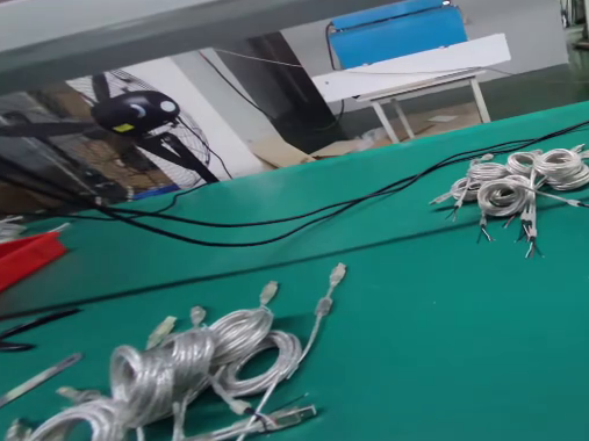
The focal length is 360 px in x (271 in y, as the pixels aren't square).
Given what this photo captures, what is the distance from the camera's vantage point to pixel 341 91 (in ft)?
8.355

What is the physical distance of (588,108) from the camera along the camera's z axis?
2.360 feet

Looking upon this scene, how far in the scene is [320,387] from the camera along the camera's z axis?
407 millimetres

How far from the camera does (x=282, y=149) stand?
11.224ft

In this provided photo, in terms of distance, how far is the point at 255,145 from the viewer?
133.41 inches

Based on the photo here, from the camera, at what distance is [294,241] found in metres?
0.741

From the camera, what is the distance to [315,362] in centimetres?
44.0
